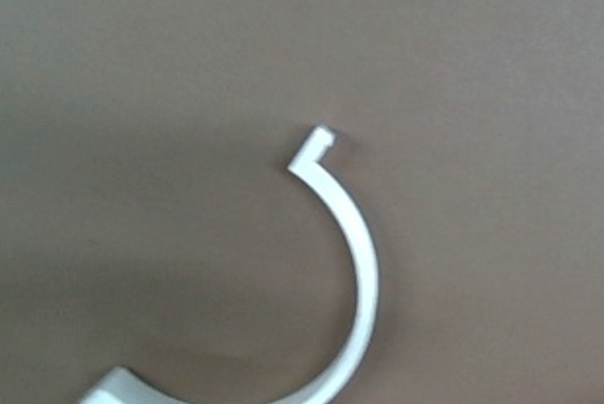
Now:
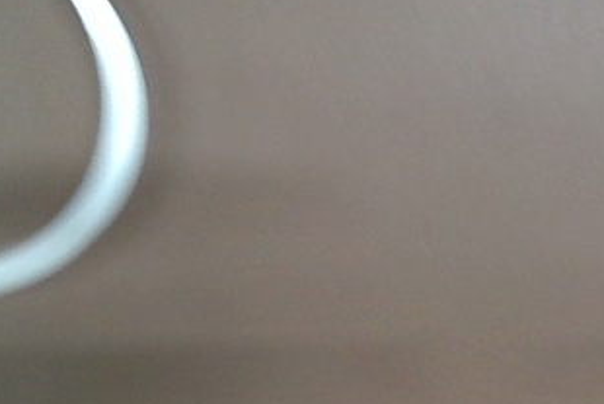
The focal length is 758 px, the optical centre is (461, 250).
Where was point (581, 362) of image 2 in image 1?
out of view
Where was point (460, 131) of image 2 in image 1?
out of view
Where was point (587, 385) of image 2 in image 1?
out of view
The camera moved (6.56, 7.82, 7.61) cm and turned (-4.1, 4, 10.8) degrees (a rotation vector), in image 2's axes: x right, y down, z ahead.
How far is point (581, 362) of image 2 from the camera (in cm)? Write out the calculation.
Match in image 1: out of view, so can't triangulate
Depth by eye ≈ 39.6 cm
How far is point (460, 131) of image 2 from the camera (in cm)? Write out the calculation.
Match in image 1: out of view, so can't triangulate
Depth by eye ≈ 35.4 cm
